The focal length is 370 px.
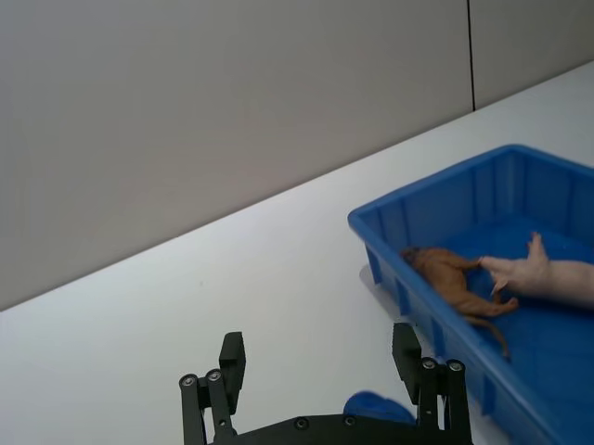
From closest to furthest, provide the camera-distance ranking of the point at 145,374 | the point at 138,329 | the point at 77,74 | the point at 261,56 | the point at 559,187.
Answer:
1. the point at 559,187
2. the point at 145,374
3. the point at 138,329
4. the point at 77,74
5. the point at 261,56

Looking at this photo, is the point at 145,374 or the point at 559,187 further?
the point at 145,374

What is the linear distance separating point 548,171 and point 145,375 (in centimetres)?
38.3

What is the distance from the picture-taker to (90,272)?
498mm

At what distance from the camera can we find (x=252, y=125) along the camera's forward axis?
49.9cm

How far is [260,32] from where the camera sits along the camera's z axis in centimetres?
45.8

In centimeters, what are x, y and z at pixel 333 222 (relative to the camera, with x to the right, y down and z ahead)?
(4.2, 0.6, 43.8)

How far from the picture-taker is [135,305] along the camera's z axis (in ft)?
1.318

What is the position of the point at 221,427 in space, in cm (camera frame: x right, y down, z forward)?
(-2.9, 8.1, 13.9)

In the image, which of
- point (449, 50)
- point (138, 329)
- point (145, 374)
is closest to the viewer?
point (145, 374)

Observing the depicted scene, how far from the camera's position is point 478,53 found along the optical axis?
567mm

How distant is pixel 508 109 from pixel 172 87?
499 mm

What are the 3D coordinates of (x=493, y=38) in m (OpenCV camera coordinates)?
(0.303, -0.278, 0.564)

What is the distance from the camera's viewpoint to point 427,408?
0.140 m

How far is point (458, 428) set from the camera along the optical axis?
0.428 feet

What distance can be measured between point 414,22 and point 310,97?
184 mm

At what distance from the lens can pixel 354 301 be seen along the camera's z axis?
32.6 centimetres

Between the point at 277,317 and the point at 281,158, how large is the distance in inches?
10.48

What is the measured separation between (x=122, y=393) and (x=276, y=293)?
15.7 cm

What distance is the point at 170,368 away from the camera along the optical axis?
0.316 metres

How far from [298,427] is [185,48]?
1.433 feet

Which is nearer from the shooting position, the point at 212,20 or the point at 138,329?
the point at 138,329
